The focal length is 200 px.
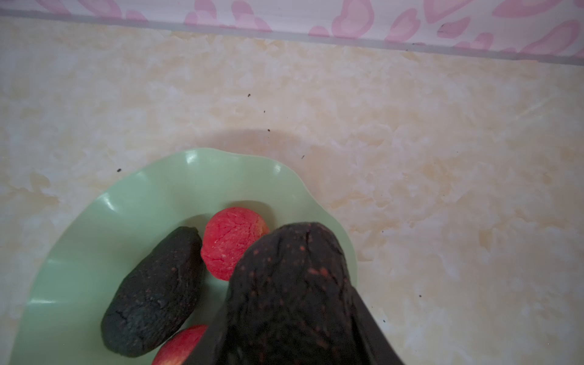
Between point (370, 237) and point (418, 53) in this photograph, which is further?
point (418, 53)

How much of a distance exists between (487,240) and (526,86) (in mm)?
224

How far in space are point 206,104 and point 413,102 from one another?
0.267 m

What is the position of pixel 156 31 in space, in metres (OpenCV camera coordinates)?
(-0.191, -0.203, 0.293)

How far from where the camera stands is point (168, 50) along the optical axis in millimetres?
283

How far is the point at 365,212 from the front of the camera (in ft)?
0.727

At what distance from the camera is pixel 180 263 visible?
0.159 m

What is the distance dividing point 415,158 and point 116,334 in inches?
12.31

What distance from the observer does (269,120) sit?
25.3 centimetres

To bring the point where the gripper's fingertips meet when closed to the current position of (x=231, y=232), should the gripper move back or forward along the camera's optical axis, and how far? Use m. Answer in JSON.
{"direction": "forward", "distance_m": 0.066}

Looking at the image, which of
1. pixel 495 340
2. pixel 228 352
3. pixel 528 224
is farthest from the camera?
pixel 528 224

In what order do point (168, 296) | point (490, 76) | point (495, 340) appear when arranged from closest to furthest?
point (168, 296), point (495, 340), point (490, 76)

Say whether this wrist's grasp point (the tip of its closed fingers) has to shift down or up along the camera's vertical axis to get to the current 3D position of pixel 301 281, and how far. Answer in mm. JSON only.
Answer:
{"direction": "up", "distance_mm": 22}

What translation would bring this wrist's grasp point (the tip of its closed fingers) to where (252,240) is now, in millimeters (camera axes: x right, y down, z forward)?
(-28, -8, 66)

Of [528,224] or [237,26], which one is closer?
[528,224]

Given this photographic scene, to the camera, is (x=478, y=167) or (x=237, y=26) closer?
(x=478, y=167)

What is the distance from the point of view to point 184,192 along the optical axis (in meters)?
0.178

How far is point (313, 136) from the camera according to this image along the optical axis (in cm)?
24.8

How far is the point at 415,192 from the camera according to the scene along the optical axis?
23.0 centimetres

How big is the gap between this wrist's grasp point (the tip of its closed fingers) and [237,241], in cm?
7.6

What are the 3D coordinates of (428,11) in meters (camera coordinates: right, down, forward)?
(0.191, -0.223, 0.283)

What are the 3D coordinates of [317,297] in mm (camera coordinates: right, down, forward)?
(8, 32, 60)

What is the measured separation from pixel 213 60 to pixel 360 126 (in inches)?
8.45

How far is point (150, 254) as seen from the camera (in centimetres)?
16.3

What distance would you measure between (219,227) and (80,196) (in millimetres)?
179

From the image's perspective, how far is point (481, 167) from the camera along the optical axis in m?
0.241

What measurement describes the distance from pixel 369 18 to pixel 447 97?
5.97 inches
